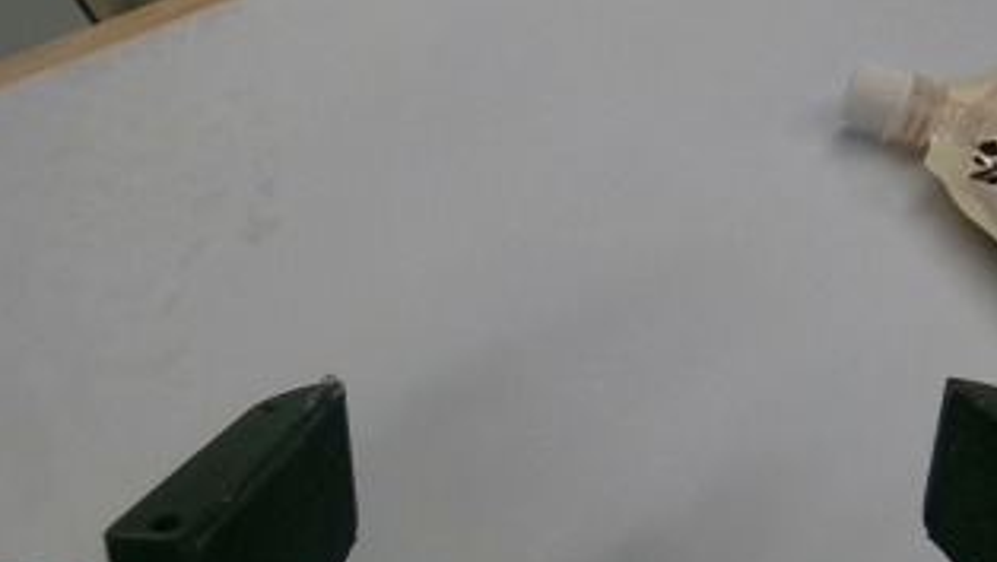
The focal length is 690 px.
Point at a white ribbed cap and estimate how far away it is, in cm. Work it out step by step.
Position in the image: (881, 87)
Opposite edges: (848, 91), (906, 108)
Size in pixels = sqrt((906 - 848)^2 + (108 - 91)^2) = 60 px
Actual size: about 1.8 cm
Distance from the camera = focal length * actual size / size in pixels = 690 * 1.8 / 60 = 20.7 cm
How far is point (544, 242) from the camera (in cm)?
21.0
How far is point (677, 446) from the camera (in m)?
0.164
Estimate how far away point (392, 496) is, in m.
0.166
